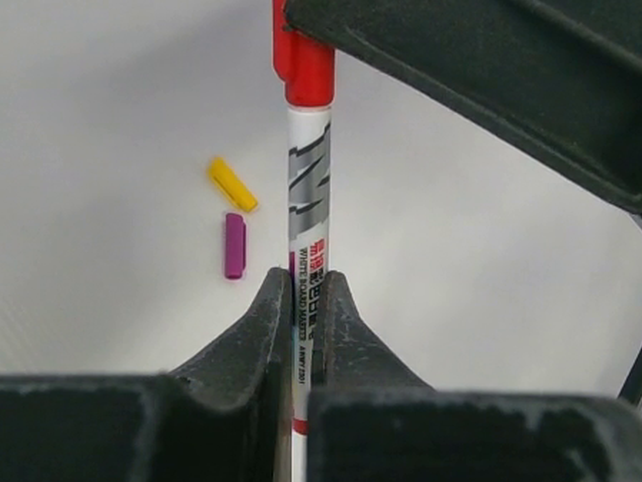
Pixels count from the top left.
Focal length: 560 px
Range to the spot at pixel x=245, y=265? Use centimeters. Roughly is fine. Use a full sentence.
Seen from the camera, the spot at pixel x=245, y=265 lies at a depth of 36 centimeters.

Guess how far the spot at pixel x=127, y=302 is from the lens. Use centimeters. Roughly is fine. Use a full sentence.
Looking through the camera, the spot at pixel x=127, y=302 is about 32 centimeters away.

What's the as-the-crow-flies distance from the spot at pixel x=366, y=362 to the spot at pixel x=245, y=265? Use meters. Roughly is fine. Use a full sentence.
The real-world distance between the spot at pixel x=366, y=362 and the spot at pixel x=245, y=265 is approximately 0.28 meters.

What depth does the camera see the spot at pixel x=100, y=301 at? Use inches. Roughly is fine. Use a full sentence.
The spot at pixel x=100, y=301 appears at a camera distance of 12 inches.

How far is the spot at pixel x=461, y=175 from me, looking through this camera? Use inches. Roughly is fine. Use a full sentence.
The range from the camera to the spot at pixel x=461, y=175 is 19 inches.

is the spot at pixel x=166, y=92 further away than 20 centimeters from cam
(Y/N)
Y

